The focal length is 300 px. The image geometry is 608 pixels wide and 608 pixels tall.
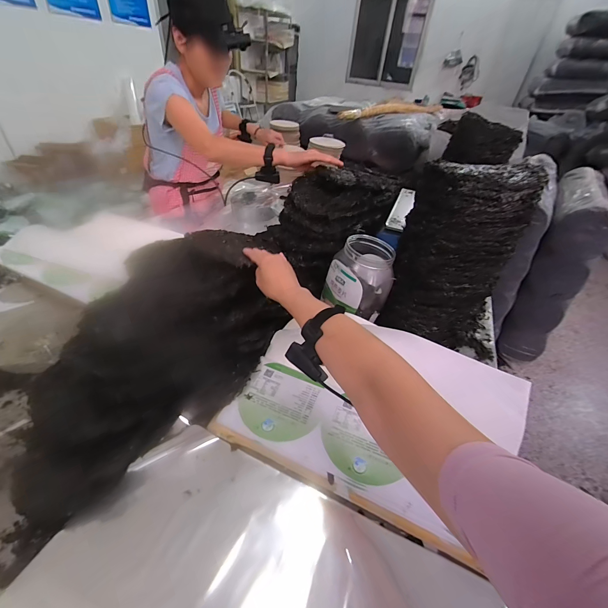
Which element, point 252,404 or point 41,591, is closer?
point 41,591

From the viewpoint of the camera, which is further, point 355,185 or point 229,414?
point 355,185

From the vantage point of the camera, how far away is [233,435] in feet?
1.624

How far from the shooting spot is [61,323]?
0.627 m

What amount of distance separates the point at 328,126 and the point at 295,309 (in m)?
1.321

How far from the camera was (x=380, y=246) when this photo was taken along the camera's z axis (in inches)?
25.88

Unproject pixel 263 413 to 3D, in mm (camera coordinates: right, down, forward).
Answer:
(-71, 191, 515)

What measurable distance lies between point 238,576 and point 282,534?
0.071 m

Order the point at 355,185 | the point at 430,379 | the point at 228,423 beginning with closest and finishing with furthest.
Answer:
the point at 228,423 → the point at 430,379 → the point at 355,185

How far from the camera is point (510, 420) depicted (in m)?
0.544

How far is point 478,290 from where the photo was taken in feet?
1.887

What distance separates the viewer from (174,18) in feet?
2.795

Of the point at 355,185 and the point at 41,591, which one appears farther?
the point at 355,185

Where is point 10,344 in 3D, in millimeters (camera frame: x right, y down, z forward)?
(-574, 79, 578)

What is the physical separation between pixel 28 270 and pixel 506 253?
1057 mm

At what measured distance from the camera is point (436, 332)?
0.648 m

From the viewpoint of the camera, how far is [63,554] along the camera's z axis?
36.0 cm

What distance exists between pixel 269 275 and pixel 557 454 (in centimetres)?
151.7

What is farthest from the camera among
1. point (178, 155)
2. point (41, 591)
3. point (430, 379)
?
point (178, 155)

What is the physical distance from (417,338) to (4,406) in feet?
2.484

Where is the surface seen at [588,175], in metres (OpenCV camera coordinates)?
(1.353, -0.611, 1.405)

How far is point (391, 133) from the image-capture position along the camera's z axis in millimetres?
1388

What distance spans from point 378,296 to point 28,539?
2.229ft
